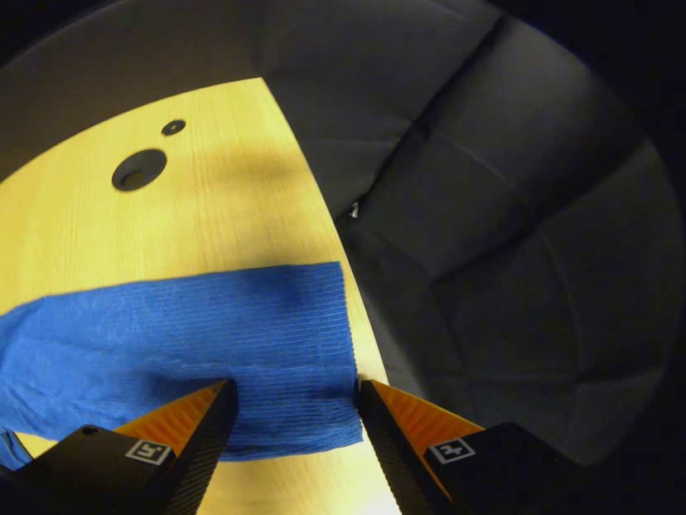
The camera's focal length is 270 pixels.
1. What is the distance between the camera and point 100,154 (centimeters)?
15.9
